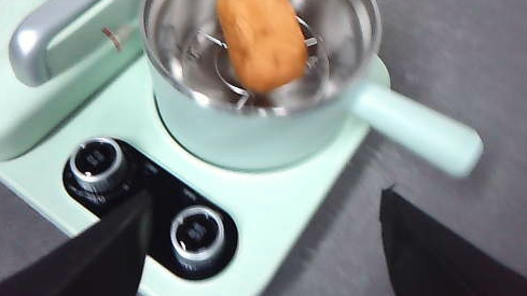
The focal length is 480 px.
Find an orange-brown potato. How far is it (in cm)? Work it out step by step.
Pixel: (267, 50)
Edge pixels: (228, 43), (296, 20)
Size in pixels = √((296 - 228)² + (43 - 20)²) = 72 px
True size ≈ 4.8 cm
Depth = focal length × true size / size in pixels = 480 × 4.8 / 72 = 32.0 cm
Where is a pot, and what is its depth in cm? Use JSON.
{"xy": [236, 129], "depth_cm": 29.3}
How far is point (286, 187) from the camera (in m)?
0.34
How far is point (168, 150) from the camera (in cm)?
35.1
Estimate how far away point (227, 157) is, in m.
0.33
